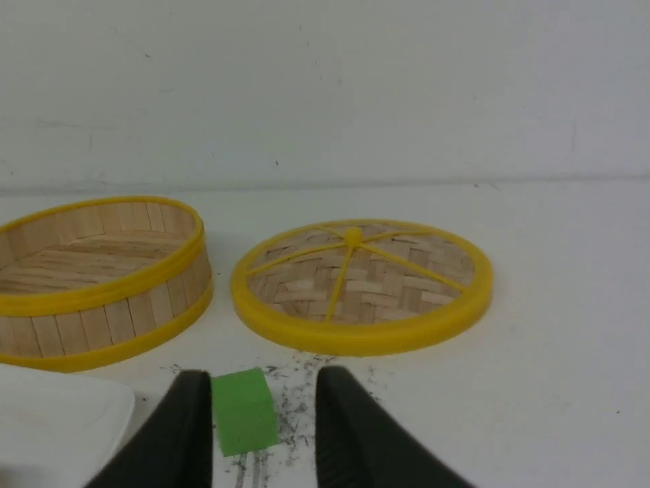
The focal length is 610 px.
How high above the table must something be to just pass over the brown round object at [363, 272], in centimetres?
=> Roughly 4.3 cm.
